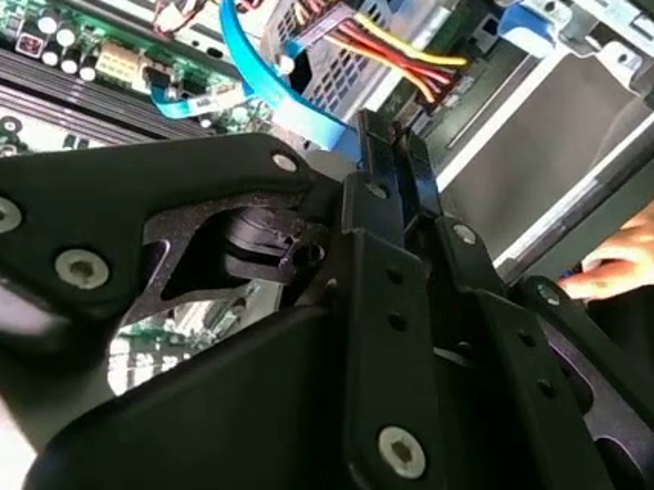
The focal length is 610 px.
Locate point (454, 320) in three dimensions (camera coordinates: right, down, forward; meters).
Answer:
(0.022, 0.013, 0.108)

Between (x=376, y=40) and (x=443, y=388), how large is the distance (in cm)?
11.1

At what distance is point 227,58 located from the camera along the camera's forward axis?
1.079 ft

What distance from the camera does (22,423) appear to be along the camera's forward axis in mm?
66

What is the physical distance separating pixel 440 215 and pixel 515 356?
51 millimetres

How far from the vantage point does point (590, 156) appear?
0.735 ft

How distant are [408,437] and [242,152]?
0.199 ft

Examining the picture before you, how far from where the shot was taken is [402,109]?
199 millimetres

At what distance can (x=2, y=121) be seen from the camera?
32.4 cm

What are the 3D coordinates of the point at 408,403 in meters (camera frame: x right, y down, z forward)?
(0.010, 0.019, 0.073)

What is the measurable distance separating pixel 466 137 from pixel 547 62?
0.036 m

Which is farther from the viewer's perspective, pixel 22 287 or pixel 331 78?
pixel 331 78

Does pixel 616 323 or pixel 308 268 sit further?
pixel 616 323

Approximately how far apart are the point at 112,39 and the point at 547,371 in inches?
11.01

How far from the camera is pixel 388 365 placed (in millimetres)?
77

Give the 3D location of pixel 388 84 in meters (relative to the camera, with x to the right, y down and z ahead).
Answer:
(0.020, -0.052, 0.193)

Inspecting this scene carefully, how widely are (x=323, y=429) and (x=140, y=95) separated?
28.8 centimetres

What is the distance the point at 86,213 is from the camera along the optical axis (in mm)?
79

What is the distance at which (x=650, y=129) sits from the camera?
0.197 meters

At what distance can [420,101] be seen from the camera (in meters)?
0.190

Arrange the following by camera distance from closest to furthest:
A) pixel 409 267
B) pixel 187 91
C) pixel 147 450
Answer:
pixel 147 450 → pixel 409 267 → pixel 187 91

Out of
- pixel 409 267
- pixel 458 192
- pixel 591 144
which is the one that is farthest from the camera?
pixel 458 192

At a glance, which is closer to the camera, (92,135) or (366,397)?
(366,397)
